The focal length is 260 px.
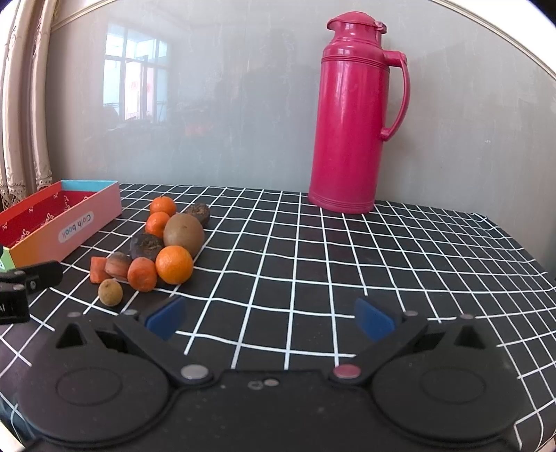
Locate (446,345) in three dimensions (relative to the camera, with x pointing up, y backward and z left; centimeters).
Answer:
(-3.2, -5.9, -5.2)

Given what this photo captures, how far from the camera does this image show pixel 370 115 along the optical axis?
0.39 meters

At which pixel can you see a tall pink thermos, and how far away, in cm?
(354,115), 39.1 cm

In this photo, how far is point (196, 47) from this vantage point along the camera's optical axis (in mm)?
445

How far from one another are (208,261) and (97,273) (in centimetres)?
13.4

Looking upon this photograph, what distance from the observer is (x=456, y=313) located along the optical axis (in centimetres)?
22.9

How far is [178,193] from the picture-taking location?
50.2cm

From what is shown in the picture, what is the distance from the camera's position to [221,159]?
558 mm

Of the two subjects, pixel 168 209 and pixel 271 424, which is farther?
pixel 168 209

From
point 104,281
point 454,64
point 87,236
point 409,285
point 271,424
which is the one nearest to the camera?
point 271,424

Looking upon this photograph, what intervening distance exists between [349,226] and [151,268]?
30.6 centimetres

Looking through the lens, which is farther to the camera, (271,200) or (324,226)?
(271,200)

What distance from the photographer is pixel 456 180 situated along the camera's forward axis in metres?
0.52

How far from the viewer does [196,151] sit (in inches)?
21.81

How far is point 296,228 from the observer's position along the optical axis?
1.294 ft

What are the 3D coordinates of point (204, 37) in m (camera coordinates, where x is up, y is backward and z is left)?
(0.444, -0.433, 0.151)

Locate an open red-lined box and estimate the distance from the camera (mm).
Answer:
(75, 224), 281 mm

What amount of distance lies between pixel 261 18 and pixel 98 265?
55.4cm

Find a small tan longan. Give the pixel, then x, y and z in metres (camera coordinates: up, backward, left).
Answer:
[110, 292], at (-0.052, -0.206, 0.153)

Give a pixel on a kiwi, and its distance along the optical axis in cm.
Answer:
[183,234], 27.7 cm

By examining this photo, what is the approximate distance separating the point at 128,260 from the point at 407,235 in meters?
0.41
